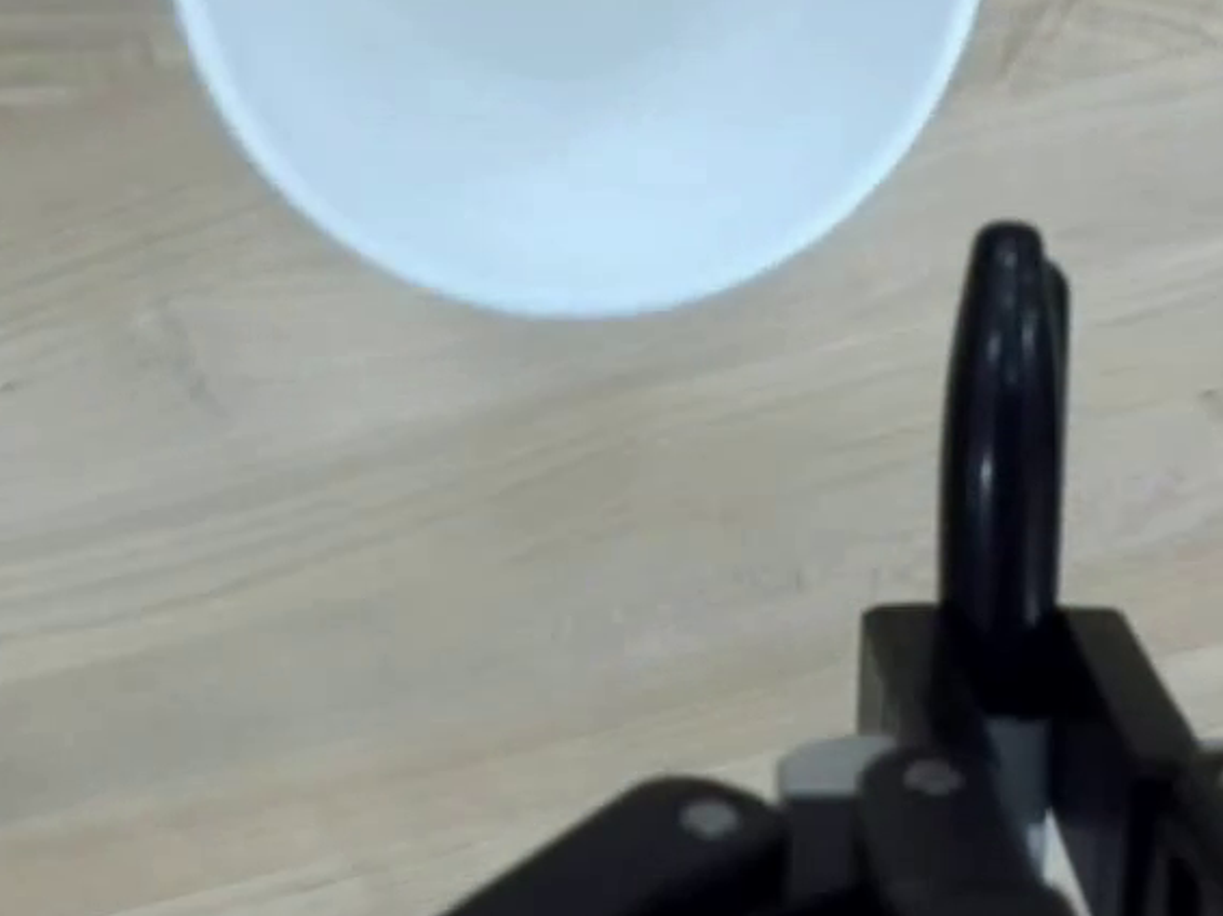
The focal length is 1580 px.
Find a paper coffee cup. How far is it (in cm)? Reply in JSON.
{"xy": [586, 93], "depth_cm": 23.0}
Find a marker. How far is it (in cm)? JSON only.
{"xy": [1003, 418], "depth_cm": 15.9}
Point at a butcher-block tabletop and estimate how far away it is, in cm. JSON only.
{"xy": [186, 679], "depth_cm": 37.0}
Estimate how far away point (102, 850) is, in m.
0.403
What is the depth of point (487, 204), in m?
0.205
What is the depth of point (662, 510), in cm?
36.0
